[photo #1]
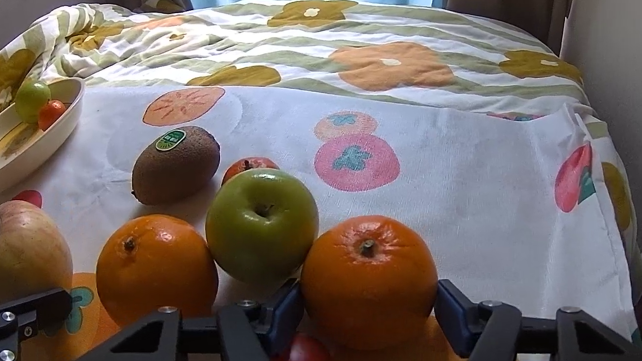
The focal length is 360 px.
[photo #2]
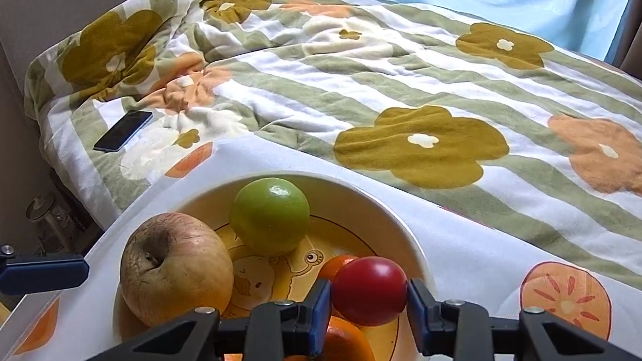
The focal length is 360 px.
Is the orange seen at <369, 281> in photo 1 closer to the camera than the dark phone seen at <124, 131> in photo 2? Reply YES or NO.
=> YES
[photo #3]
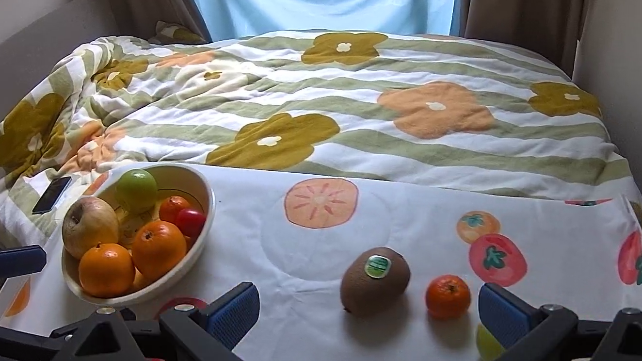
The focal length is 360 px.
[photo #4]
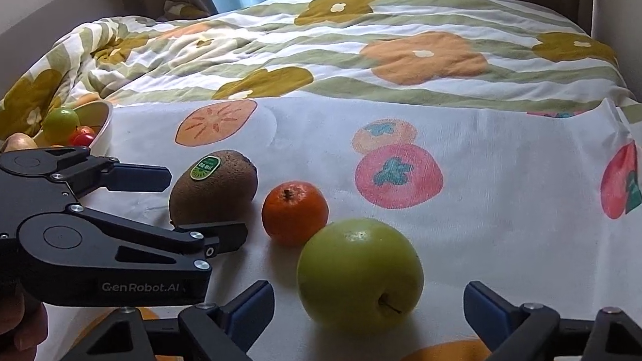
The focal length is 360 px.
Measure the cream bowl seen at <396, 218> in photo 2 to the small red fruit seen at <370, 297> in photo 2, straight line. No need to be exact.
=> 10 cm
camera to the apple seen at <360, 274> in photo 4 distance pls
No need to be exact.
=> 12 cm
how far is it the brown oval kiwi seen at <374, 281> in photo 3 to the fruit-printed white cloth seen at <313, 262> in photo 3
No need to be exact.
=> 8 cm
